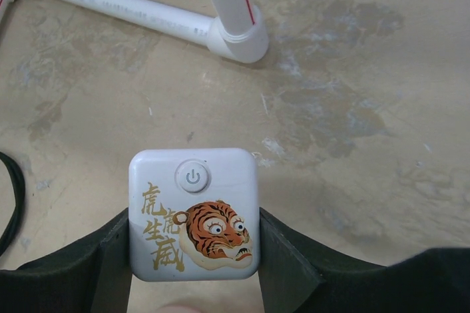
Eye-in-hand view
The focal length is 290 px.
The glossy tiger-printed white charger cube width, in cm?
5.4
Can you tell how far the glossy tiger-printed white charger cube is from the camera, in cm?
12.0
